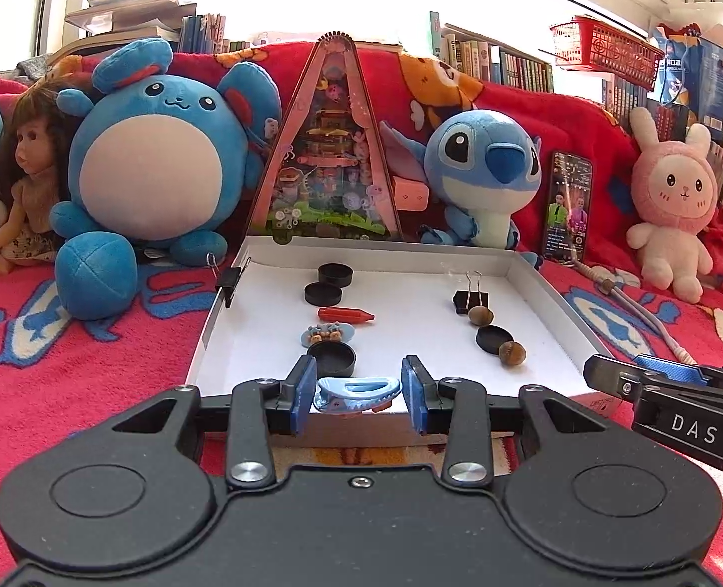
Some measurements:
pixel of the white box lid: (553, 304)
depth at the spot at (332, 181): 15 inches
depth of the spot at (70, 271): 9 inches
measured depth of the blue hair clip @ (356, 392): 5 inches
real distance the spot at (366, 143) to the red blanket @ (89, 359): 13 inches
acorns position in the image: (512, 352)
